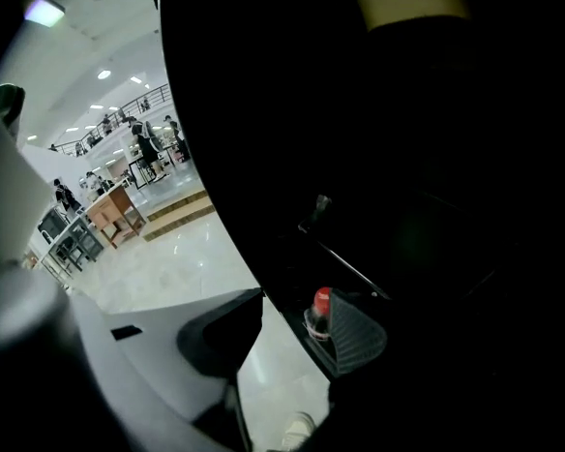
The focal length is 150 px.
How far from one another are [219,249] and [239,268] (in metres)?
0.321

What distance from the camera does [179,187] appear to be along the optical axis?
6.883 ft

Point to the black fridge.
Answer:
[416,165]

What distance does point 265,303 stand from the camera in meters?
0.802

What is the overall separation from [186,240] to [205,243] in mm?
304

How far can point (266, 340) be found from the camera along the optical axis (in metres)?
0.645

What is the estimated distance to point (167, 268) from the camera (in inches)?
45.14

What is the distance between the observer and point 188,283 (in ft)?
3.275

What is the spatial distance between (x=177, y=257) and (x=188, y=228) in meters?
0.453

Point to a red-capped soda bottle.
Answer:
(320,313)

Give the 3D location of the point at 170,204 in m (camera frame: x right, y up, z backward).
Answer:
(-1.572, 0.279, -1.784)

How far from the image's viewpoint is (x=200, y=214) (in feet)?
5.569

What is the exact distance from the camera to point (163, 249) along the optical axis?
1380mm

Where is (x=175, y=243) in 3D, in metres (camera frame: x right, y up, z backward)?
(-1.166, -0.199, -1.416)

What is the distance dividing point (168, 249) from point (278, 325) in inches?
54.75

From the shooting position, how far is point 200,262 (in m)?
1.137
